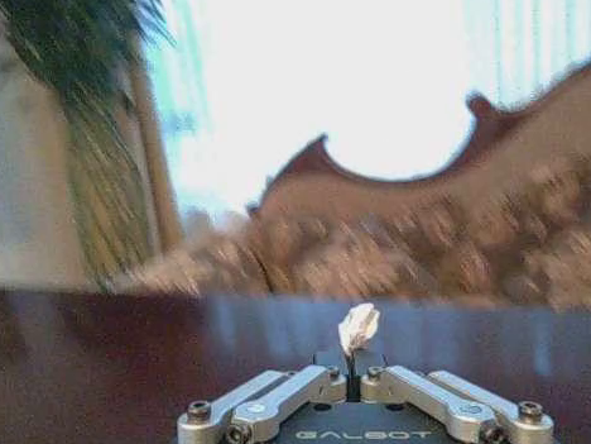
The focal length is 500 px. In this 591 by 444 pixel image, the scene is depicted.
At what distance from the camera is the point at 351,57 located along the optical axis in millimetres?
2236

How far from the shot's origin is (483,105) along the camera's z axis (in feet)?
5.112

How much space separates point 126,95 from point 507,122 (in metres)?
1.505

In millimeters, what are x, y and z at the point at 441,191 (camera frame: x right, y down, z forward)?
(479, -99, 1599)

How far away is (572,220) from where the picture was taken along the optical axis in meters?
1.271

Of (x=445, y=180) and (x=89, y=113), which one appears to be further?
(x=89, y=113)

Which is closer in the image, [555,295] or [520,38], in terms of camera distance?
[555,295]

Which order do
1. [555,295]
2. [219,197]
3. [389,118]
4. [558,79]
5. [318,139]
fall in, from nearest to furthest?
1. [555,295]
2. [558,79]
3. [318,139]
4. [389,118]
5. [219,197]

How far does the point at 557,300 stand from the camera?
112.1cm

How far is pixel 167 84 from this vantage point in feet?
8.741

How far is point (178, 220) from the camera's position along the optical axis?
9.222 feet

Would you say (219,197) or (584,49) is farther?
(219,197)

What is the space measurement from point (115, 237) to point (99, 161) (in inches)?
12.97

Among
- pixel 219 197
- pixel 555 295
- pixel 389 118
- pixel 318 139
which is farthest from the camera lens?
pixel 219 197

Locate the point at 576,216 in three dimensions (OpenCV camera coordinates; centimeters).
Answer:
(74.9, -1.4, 126.9)

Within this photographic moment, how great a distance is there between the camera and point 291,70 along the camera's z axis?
7.754 feet

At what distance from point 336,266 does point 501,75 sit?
118.8cm

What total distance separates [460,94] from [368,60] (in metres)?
0.434

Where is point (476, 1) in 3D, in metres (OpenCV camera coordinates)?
(0.733, -0.887, 1.982)

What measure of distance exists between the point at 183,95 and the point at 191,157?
0.324m

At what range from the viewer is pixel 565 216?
128.2 centimetres

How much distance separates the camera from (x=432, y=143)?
219.5 centimetres

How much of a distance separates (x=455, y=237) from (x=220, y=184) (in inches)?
60.47
